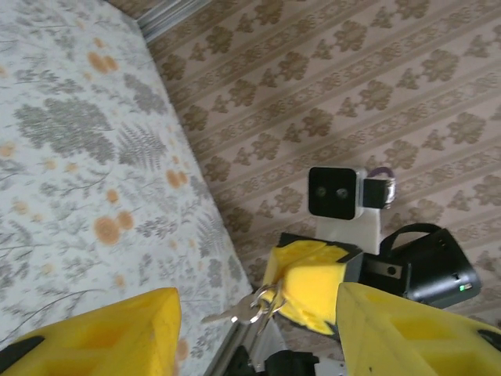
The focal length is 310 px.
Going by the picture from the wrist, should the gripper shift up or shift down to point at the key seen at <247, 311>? Down.
